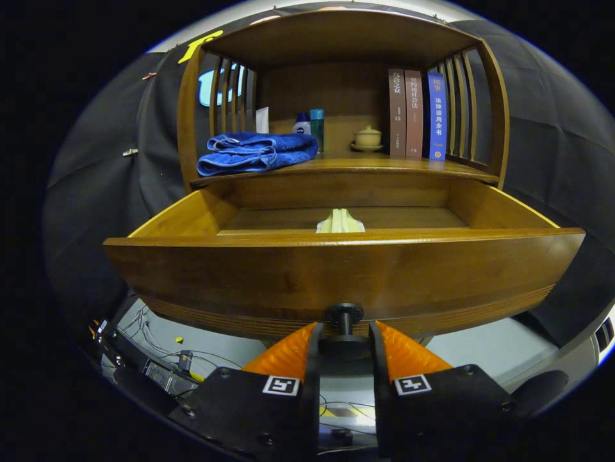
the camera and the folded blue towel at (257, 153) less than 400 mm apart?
Yep

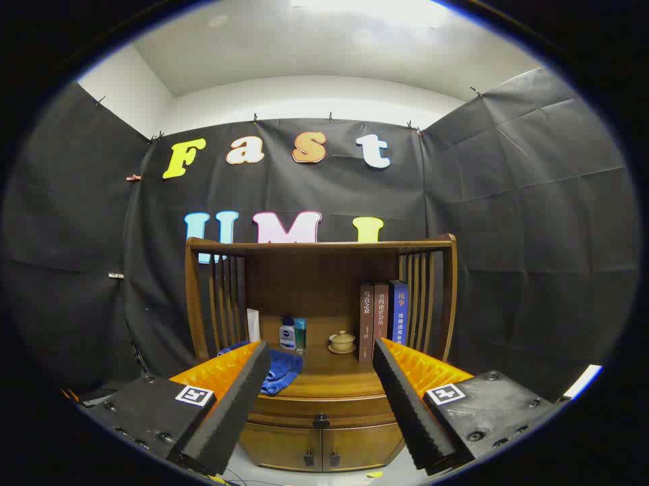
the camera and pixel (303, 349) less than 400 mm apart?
Nope

